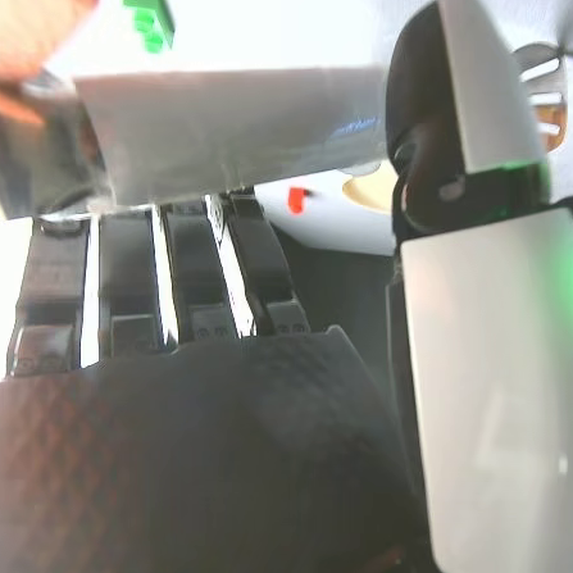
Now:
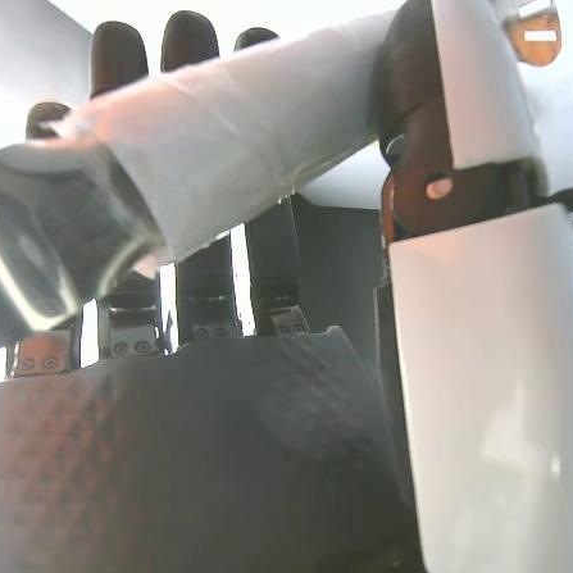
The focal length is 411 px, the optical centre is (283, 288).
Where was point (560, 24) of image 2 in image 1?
[567, 119]
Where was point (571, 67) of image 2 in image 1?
[571, 153]
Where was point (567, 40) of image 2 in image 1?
[569, 132]
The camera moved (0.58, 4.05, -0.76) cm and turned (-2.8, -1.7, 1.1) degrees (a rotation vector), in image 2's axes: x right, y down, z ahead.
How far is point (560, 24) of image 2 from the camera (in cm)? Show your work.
Same point in image 1: (567, 119)
Lens distortion: too large to triangulate
Depth ≈ 21.8 cm
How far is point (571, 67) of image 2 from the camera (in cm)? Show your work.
Same point in image 1: (571, 153)
Lens distortion: too large to triangulate
Depth ≈ 25.5 cm
